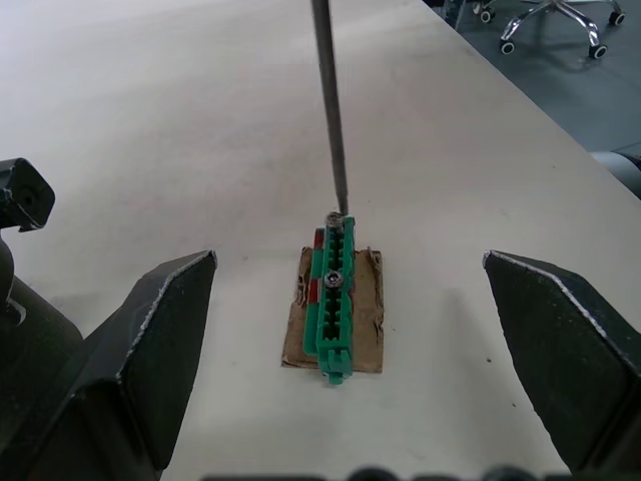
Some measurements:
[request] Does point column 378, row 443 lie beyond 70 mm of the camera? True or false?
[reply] True
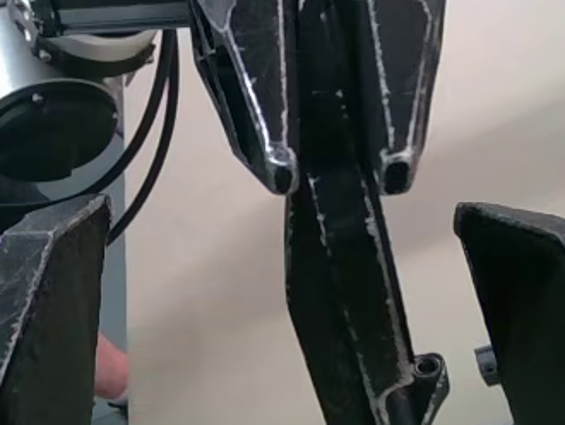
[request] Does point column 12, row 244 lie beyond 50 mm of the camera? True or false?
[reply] True
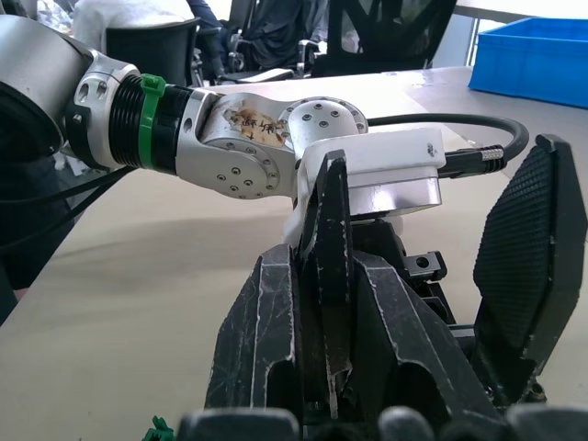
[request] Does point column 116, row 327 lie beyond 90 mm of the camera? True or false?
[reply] True
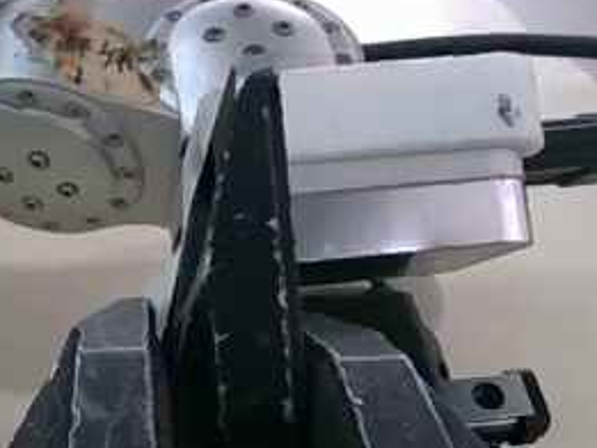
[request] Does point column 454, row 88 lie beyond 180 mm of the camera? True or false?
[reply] False
